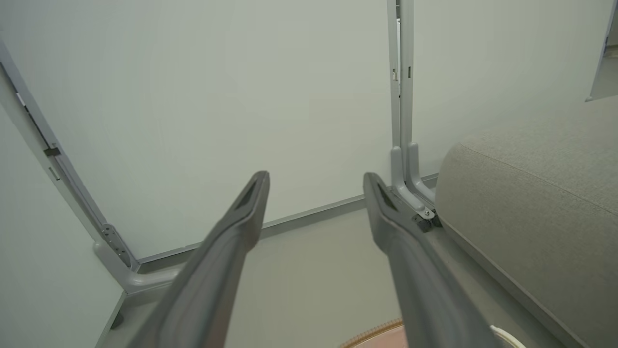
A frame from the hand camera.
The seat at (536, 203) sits 0.400 m from the camera.
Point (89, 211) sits 0.655 m from the camera.
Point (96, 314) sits 0.545 m from the camera.
